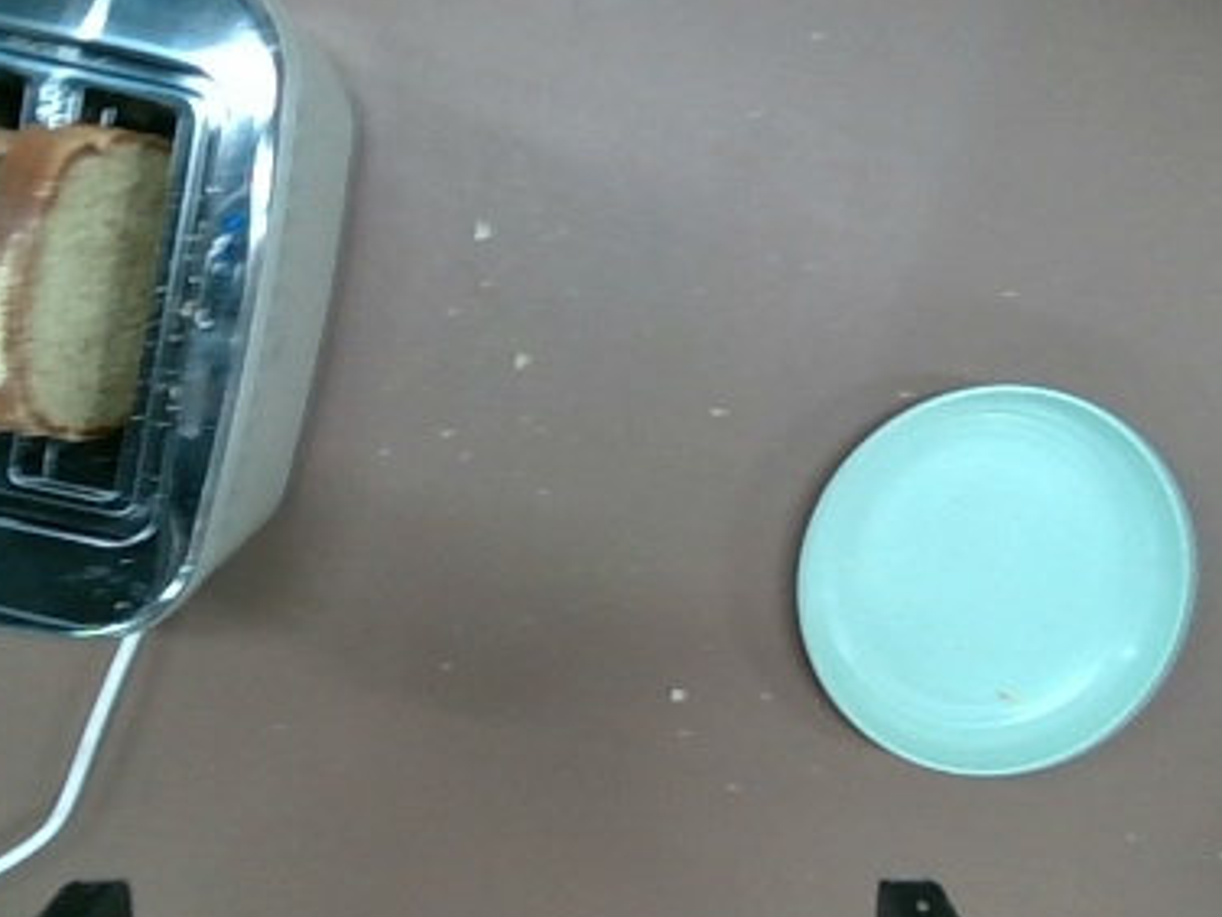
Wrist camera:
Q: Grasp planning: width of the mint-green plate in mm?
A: 200 mm
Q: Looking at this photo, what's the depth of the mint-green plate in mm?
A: It's about 637 mm away.
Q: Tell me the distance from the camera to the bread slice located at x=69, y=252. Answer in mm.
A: Depth: 405 mm.
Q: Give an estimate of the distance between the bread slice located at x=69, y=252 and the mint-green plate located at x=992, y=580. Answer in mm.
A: It comes to 458 mm.
